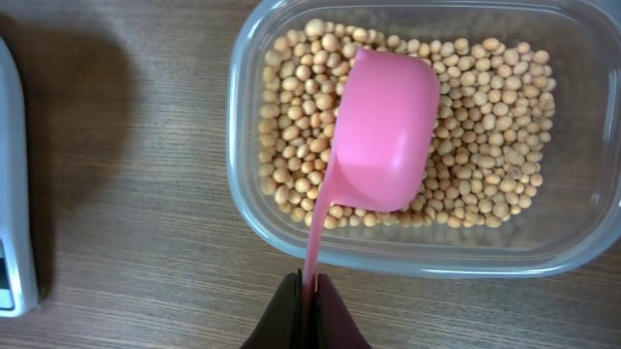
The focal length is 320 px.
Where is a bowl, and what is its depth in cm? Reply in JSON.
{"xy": [423, 252], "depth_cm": 13.7}
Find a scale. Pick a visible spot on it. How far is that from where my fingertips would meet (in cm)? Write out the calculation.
Where the fingertips would meet: pixel (306, 289), depth ≈ 9.5 cm
Scale: pixel (17, 279), depth ≈ 20.9 cm
Forward = object depth - fingertip depth = 20.9 - 9.5 = 11.4 cm
Right of the fingertips ≈ -19.3 cm
Down from the fingertips ≈ 3.6 cm
Total distance = sqrt(forward^2 + right^2 + down^2) = sqrt(11.4^2 + (-19.3)^2 + 3.6^2) = 22.7 cm
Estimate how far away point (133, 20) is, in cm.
20.3
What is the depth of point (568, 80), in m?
0.144
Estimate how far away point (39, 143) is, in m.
0.217
